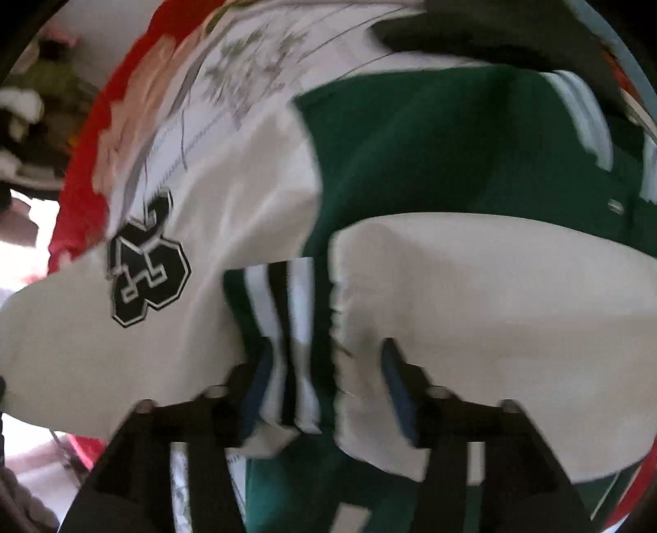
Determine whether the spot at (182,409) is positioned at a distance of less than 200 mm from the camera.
yes

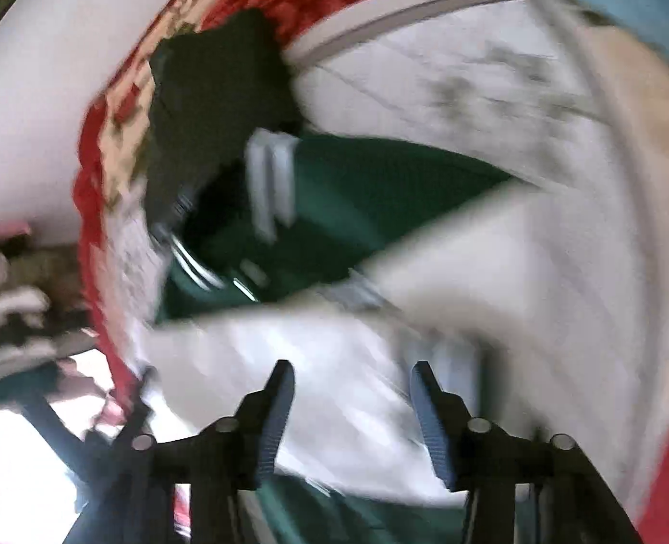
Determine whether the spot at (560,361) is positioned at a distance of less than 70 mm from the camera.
no

